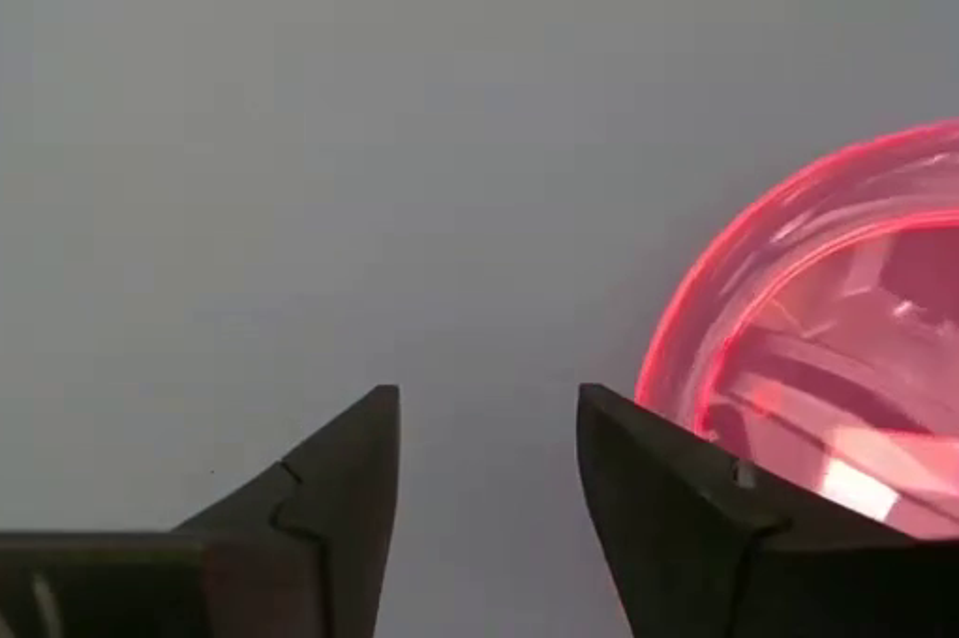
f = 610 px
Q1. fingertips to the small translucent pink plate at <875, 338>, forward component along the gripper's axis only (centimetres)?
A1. 2.6 centimetres.

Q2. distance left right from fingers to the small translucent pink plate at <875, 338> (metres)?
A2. Right by 0.088 metres.

